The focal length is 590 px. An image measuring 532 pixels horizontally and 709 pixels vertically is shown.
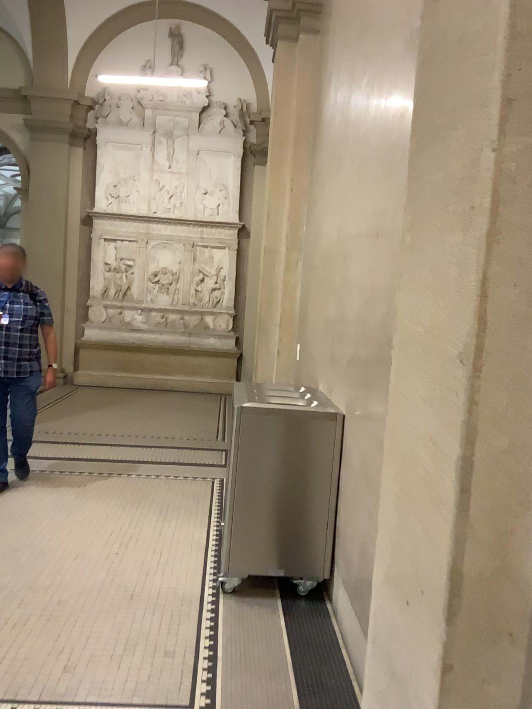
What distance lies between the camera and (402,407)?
151 centimetres

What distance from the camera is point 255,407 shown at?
9.95 feet

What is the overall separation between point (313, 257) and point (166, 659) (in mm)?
2989

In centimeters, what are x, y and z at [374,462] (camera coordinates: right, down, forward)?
(44, 45, 240)

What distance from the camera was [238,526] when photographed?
3070 millimetres

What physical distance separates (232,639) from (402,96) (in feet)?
8.27

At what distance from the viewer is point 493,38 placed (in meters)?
1.11

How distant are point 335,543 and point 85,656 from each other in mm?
1246

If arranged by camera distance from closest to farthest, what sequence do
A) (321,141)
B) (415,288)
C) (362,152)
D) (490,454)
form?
1. (490,454)
2. (415,288)
3. (362,152)
4. (321,141)

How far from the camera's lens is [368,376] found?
2602 mm

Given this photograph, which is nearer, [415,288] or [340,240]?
[415,288]

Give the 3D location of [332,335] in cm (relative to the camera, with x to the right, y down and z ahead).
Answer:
(42, -11, 381)

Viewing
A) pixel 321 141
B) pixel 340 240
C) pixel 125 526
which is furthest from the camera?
pixel 321 141

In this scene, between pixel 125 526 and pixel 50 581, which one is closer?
pixel 50 581

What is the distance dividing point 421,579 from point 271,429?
178 centimetres

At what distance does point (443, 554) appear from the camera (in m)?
1.17

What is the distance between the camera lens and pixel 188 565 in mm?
3369

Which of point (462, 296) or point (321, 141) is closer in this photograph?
point (462, 296)

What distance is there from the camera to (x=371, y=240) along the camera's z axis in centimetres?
274

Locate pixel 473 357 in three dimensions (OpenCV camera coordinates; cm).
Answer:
(39, 1, 112)

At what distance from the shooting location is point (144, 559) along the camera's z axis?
340cm

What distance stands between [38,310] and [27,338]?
24 cm

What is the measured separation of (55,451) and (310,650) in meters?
2.98
